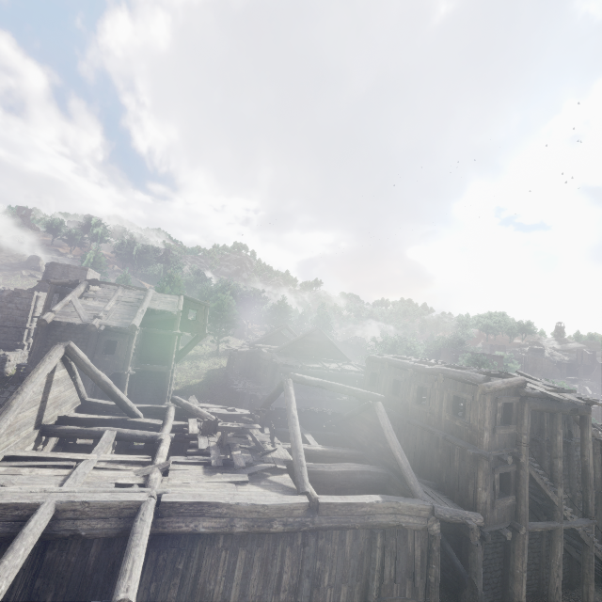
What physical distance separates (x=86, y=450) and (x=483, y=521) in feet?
60.1

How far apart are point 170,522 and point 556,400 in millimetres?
16025

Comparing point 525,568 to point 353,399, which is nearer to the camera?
point 525,568

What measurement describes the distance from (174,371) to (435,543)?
21.4 meters

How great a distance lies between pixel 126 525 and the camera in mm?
7680

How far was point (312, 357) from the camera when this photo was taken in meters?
29.2

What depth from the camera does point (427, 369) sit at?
51.6 feet

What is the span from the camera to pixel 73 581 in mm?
7289

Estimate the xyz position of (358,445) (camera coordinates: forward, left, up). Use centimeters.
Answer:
(1551, -298, -744)

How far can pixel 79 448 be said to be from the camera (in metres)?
15.1

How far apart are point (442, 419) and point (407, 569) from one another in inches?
246

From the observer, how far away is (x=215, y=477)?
9930 millimetres

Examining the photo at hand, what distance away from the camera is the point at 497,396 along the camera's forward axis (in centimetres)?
1281

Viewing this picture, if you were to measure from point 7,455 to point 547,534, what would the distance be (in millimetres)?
24246

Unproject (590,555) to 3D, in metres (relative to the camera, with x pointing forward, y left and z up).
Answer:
(13.73, -13.19, -11.60)

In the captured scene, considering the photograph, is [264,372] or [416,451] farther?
[264,372]

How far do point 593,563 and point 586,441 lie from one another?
5.26m

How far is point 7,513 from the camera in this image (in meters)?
7.09

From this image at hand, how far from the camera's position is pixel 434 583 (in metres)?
10.3

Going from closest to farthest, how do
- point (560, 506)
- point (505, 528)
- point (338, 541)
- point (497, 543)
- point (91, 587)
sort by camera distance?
point (91, 587)
point (338, 541)
point (505, 528)
point (560, 506)
point (497, 543)

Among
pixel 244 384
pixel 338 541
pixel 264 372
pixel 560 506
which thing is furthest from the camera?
pixel 264 372

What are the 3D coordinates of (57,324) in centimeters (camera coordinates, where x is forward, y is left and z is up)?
(1872, 1512, -143)

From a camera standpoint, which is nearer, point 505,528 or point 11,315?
point 505,528
